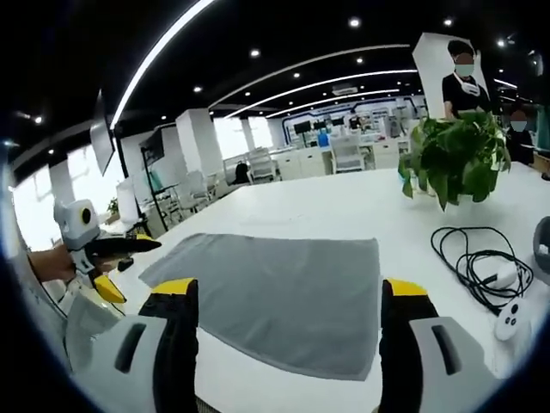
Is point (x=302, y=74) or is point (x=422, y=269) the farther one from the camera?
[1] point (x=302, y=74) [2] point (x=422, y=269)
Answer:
1
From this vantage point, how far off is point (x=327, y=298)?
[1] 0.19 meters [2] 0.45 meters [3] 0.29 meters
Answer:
3
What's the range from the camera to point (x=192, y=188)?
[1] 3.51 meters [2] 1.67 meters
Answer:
1
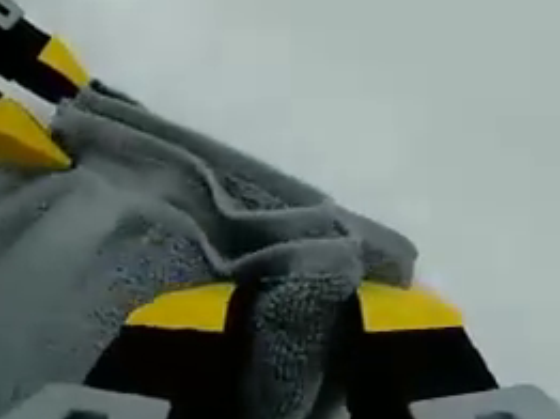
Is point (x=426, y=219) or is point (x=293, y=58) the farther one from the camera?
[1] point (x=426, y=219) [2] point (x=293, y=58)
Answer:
2
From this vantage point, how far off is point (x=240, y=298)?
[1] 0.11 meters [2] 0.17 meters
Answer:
1
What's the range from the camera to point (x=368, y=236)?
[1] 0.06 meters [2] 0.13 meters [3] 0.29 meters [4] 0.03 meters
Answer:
2
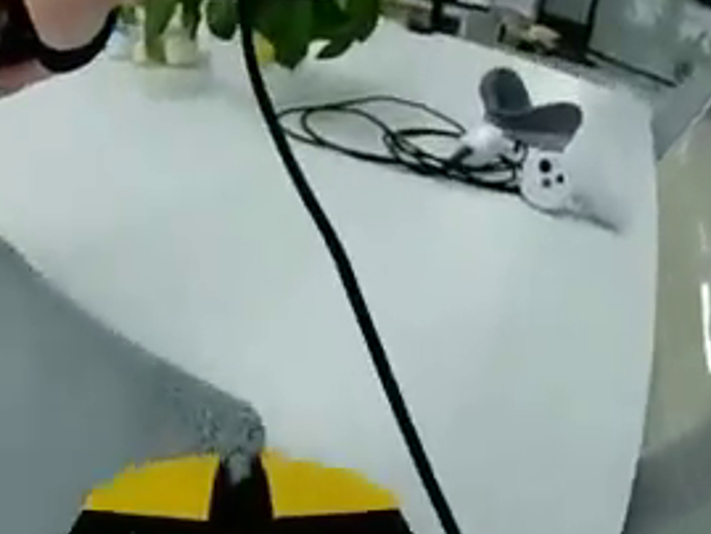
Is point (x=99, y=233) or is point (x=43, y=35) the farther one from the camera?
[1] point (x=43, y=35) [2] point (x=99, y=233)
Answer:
2
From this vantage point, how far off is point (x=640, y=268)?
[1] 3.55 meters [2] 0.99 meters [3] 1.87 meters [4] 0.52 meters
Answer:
4
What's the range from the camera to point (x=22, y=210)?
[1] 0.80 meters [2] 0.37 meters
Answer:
2
